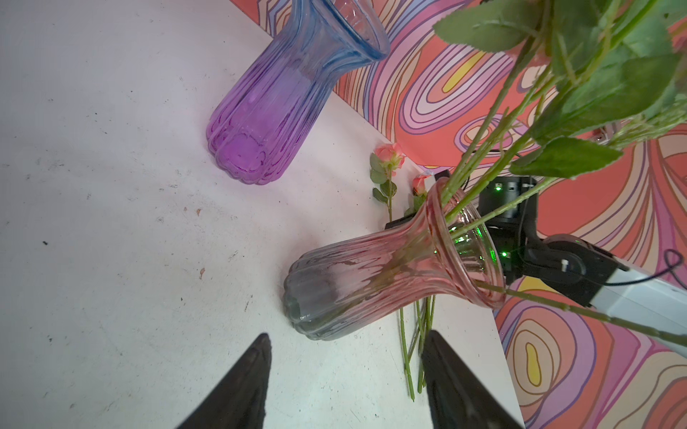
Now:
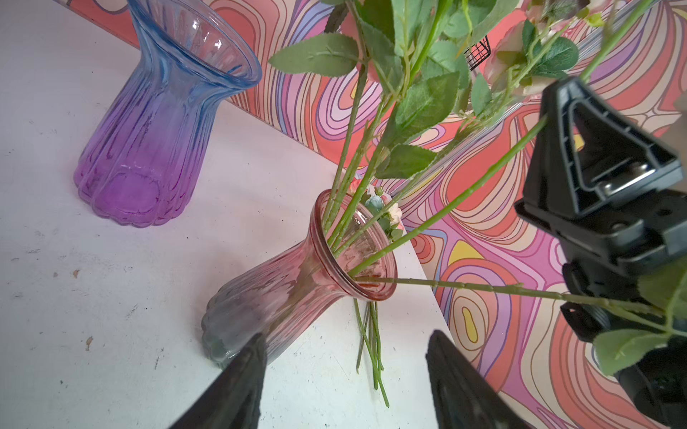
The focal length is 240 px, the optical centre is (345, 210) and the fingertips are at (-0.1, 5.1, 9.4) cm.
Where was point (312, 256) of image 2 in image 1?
[421, 242]
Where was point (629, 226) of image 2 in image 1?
out of view
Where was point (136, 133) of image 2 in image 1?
[268, 95]
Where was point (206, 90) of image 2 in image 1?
[342, 58]
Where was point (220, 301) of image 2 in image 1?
[302, 268]
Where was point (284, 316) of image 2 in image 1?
[367, 298]
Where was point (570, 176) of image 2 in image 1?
out of view
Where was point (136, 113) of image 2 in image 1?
[271, 76]
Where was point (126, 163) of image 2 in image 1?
[249, 124]
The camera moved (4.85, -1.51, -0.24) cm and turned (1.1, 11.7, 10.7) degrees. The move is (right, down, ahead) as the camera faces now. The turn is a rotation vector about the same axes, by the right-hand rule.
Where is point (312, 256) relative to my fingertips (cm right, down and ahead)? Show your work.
Same point in image 1: (421, 242)
Lens distortion: small
Without the rotation = (421, 242) rotated by (-1.1, -11.7, -10.7) degrees = (375, 236)
Shift in x = 375 - 312 = 63 px
Pixels from centre = 375 - 345 = 30 px
Depth = (focal length × move right - pixels from centre × move ahead) / shift = (240 × 4.85 - 30 × (-0.24)) / 63 = (1164 - (-7.2)) / 63 = 1171.2 / 63 = 18.6 cm
Right of the camera ≈ -2.6 cm
Down from the camera ≈ 3.3 cm
Offset = (right, down, depth) - fingertips = (-2.6, 3.3, 18.6) - (-0.1, 5.1, 9.4) = (-2.5, -1.8, 9.2) cm
If I closed now, would that point be between the fingertips? no
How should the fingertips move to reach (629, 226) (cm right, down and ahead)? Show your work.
Same point in image 1: out of view, so can't triangulate
Depth by eye ≈ 13.8 cm
Right of the camera = (x - centre x) × depth / focal length = (629 - 345) × 13.8 / 240 = 16.3 cm
Down from the camera = (y - centre y) × depth / focal length = (226 - 210) × 13.8 / 240 = 0.9 cm
Offset = (right, down, depth) - fingertips = (16.3, 0.9, 13.8) - (-0.1, 5.1, 9.4) = (16.4, -4.2, 4.4) cm
If I closed now, would that point be between the fingertips? no
